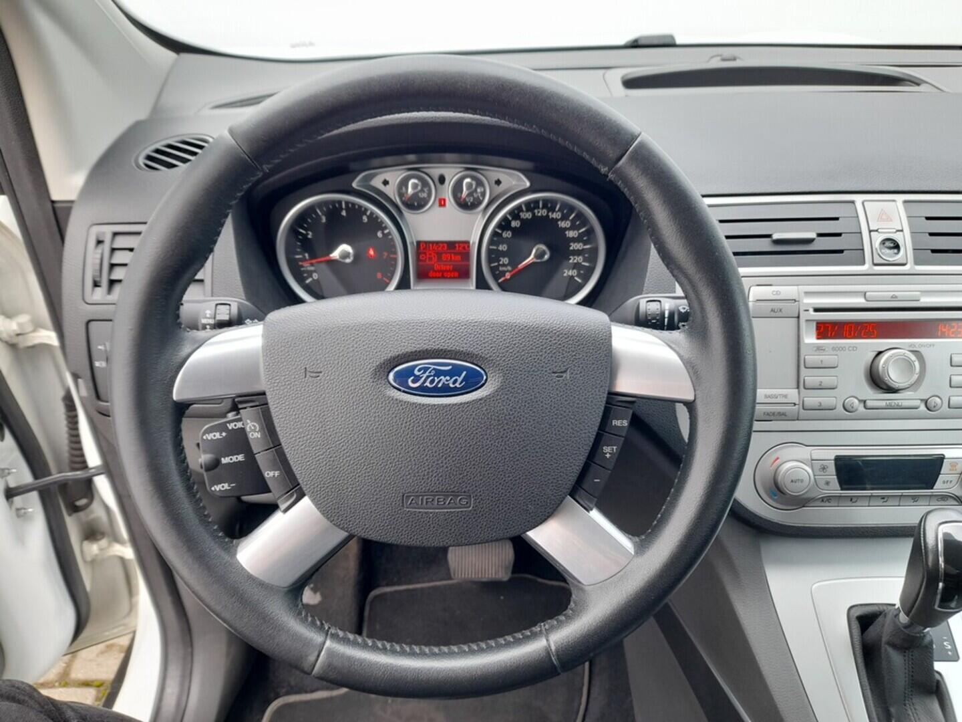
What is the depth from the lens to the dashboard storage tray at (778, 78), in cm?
82.5
